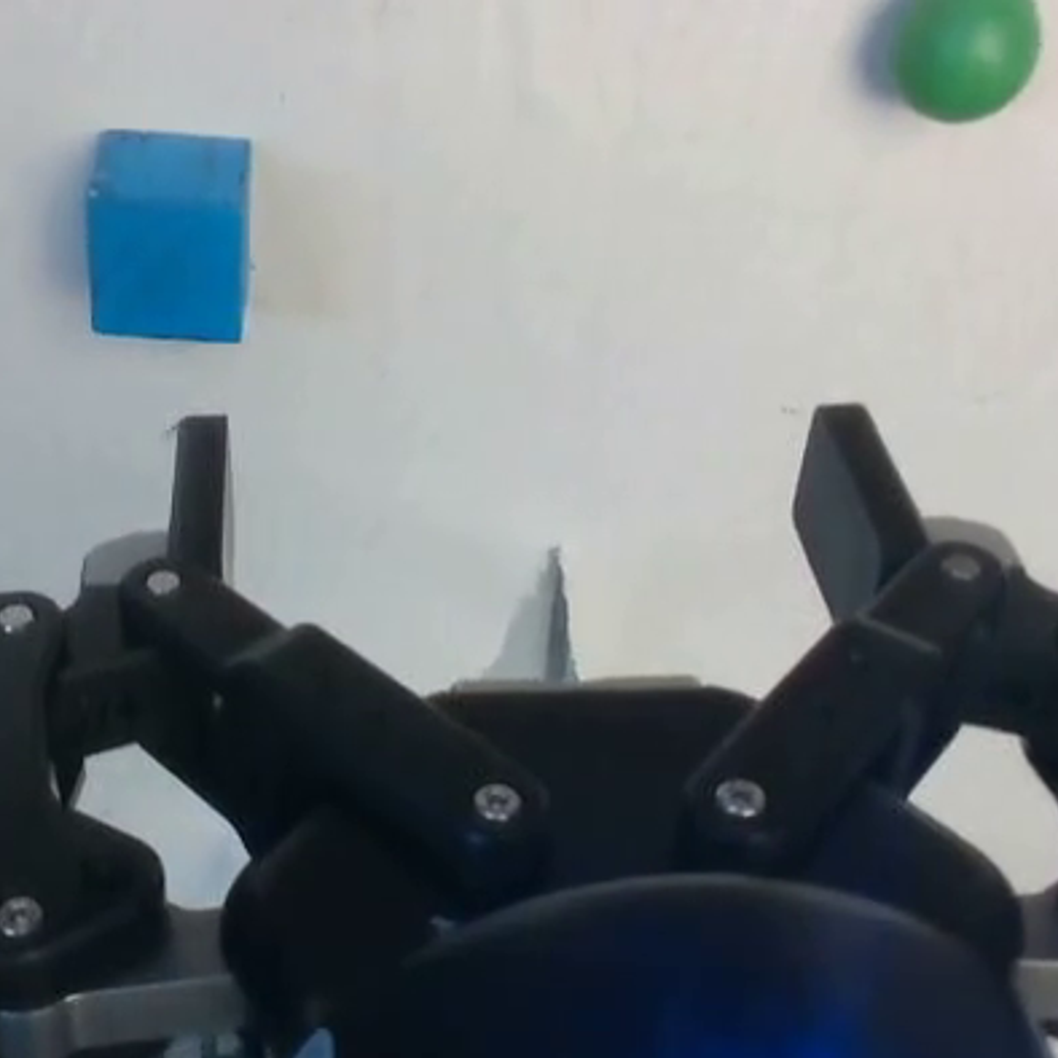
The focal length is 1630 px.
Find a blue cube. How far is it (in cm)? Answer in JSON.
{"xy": [167, 194], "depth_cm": 50.6}
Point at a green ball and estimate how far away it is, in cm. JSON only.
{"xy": [968, 52], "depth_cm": 48.5}
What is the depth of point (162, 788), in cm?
74.8
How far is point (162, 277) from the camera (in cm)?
51.8
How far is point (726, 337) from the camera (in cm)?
58.9
